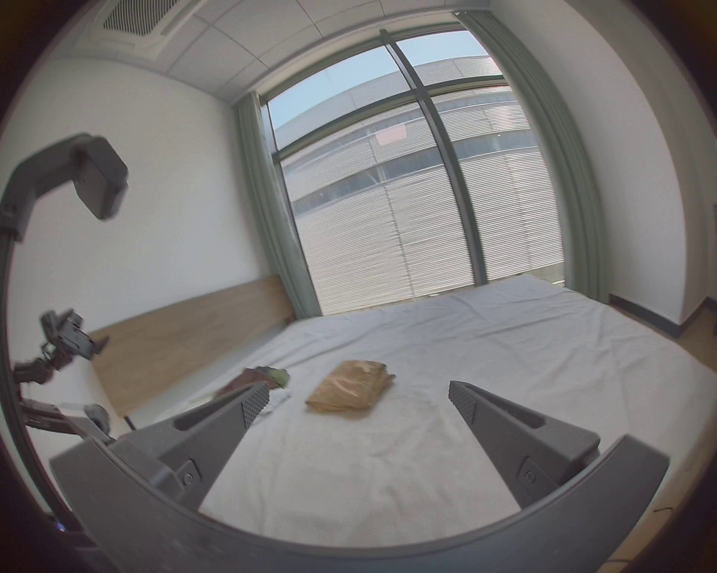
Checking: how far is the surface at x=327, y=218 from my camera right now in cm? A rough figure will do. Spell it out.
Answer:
One hundred sixty-four centimetres.
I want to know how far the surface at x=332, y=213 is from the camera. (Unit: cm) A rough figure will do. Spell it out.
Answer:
One hundred sixty-two centimetres.
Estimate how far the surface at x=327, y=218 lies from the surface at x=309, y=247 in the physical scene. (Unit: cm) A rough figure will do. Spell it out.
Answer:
Thirty-one centimetres.
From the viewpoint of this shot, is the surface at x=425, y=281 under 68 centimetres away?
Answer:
No.
